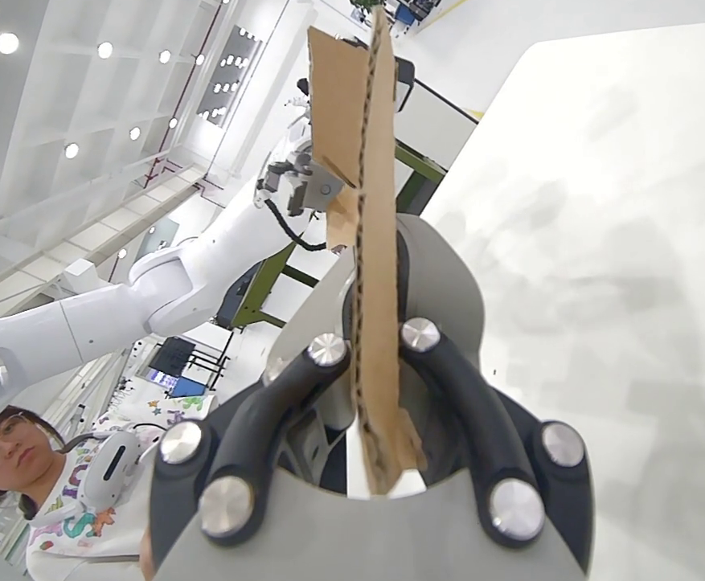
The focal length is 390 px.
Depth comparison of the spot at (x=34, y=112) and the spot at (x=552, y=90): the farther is the spot at (x=34, y=112).
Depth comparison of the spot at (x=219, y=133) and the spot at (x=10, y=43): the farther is the spot at (x=219, y=133).
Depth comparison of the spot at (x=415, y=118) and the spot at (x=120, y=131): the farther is the spot at (x=120, y=131).
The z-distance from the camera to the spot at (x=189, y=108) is 5.88 metres.
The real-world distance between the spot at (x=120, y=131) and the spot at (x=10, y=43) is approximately 1.88 metres.
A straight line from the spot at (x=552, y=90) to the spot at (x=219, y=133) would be 6.46 metres long.
